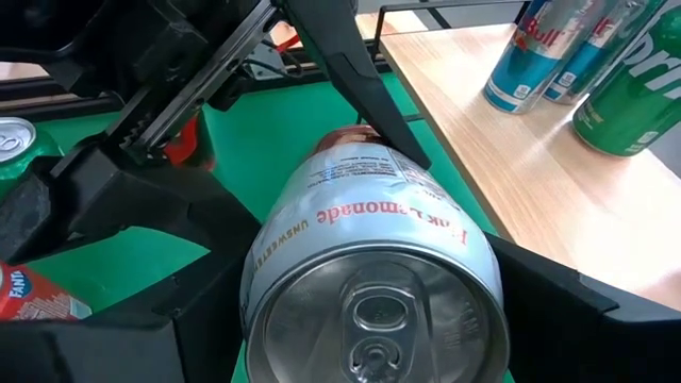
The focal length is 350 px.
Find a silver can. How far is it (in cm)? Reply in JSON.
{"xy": [372, 282], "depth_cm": 6.8}
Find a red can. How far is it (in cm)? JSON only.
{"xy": [34, 299], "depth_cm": 24.6}
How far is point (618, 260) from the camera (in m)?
0.255
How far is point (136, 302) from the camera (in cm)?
6.2
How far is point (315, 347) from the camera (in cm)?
7.3
